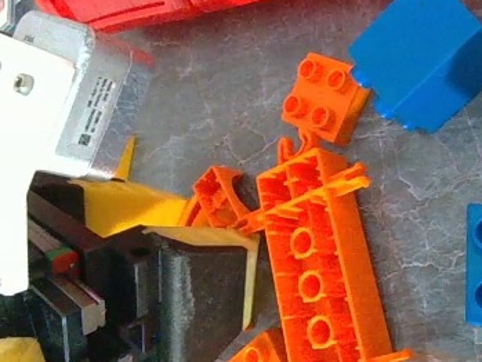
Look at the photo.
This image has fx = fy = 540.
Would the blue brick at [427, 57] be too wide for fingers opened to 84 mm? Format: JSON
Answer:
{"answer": false}
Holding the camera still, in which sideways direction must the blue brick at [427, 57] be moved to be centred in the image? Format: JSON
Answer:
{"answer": "left"}
